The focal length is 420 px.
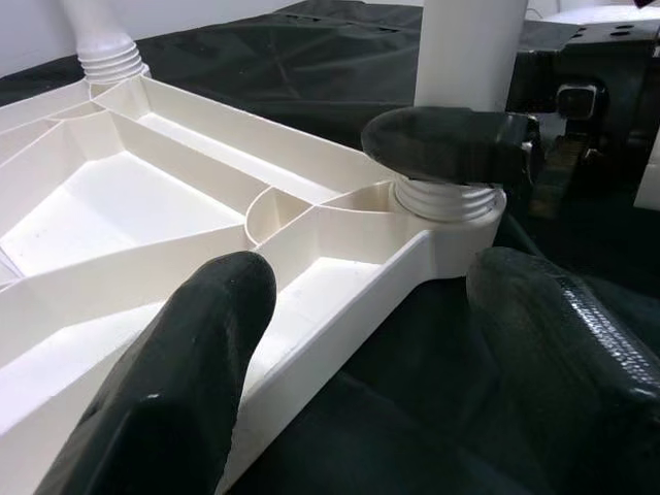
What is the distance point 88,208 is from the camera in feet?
0.839

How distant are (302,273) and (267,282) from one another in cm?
10.3

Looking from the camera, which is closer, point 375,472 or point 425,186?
point 375,472

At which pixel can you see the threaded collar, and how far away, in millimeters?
(444, 198), 166 millimeters

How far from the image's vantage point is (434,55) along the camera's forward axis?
0.148 meters

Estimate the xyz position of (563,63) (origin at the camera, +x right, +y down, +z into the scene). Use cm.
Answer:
(8.5, -6.8, 15.3)

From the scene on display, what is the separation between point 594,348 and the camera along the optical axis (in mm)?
60

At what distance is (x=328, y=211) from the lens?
0.617 ft

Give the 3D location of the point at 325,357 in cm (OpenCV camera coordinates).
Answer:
(-0.3, 3.8, 14.4)

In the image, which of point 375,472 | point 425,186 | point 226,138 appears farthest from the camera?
point 226,138

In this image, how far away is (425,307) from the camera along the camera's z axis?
0.586 feet

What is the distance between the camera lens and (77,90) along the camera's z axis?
35.6 cm

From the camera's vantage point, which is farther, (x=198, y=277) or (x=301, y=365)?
(x=301, y=365)

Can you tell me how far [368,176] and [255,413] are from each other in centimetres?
14.1

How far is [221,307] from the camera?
70mm

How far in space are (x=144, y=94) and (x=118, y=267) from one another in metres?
0.247

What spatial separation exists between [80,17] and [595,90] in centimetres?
39.4

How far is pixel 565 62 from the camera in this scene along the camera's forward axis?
153 millimetres
